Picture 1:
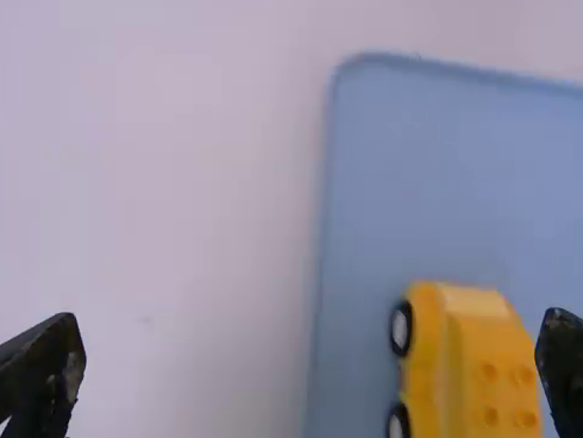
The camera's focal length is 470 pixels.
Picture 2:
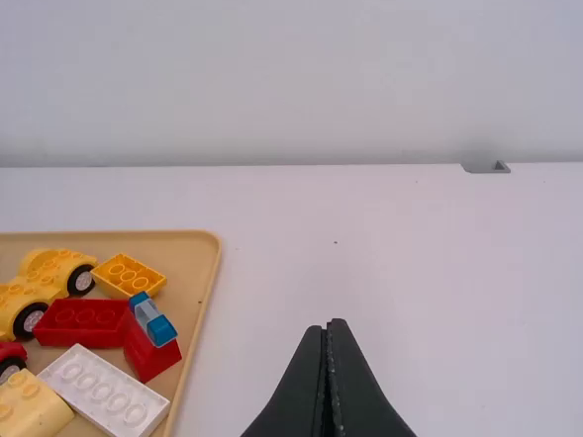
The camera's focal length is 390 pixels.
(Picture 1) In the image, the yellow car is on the right.
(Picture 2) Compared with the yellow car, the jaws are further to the right in the image.
